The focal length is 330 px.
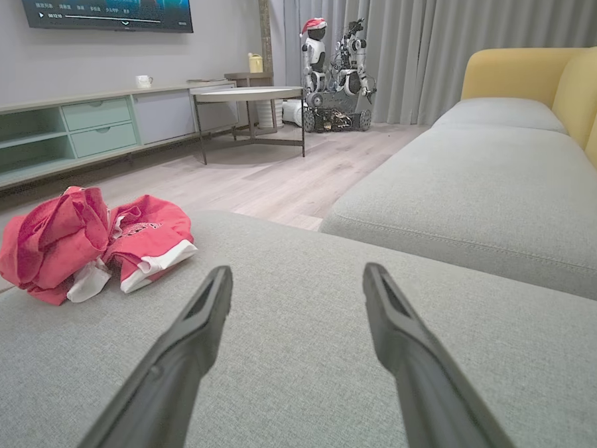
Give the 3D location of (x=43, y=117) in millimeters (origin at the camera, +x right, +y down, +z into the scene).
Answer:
(-1489, -625, 1890)

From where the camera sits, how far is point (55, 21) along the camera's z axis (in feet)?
6.38

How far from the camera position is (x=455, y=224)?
575 millimetres

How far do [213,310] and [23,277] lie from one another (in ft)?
1.22

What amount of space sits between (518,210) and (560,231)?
0.255 ft

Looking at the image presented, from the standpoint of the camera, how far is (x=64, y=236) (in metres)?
0.35

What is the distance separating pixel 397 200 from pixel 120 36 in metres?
2.55

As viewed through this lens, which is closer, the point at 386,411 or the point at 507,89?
the point at 386,411

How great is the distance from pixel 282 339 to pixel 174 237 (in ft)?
0.73

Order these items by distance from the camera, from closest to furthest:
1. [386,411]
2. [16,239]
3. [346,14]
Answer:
[386,411] → [16,239] → [346,14]

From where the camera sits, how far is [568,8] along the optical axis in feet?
8.92

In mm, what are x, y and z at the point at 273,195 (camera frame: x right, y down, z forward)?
(-133, -149, 1744)

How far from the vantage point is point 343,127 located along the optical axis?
3368 millimetres

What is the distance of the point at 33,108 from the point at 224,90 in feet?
3.71

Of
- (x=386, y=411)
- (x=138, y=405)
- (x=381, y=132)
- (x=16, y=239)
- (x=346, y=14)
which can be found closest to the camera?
(x=138, y=405)

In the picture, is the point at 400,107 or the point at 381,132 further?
the point at 400,107

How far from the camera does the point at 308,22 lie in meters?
3.54

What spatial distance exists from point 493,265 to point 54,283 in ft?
2.00

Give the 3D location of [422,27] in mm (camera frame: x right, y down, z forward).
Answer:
(1203, -1910, 3308)

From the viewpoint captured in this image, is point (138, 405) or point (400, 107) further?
point (400, 107)

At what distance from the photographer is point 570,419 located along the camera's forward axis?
0.21 metres

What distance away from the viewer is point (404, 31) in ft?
11.11

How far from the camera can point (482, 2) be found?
3.00 m
